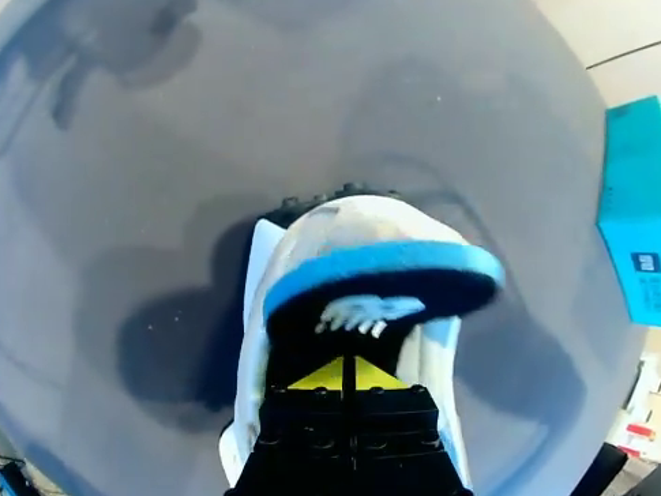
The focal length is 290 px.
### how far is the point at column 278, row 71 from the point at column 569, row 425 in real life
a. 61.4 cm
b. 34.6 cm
a. 61.4 cm

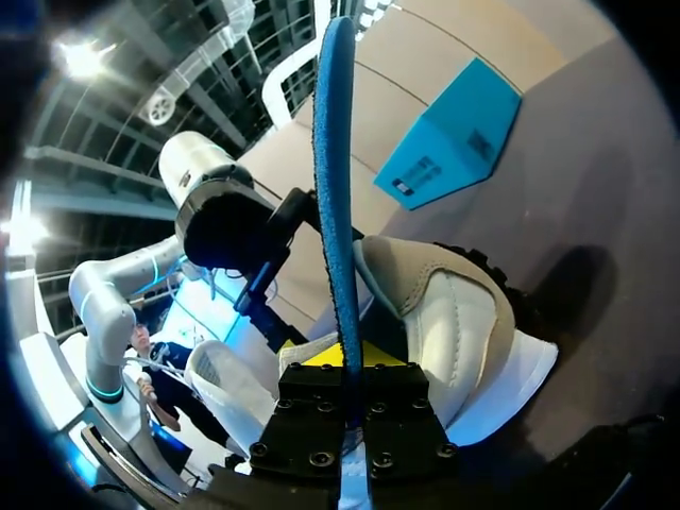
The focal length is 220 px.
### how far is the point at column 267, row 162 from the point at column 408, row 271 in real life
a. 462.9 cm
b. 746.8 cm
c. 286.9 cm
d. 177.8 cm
d. 177.8 cm

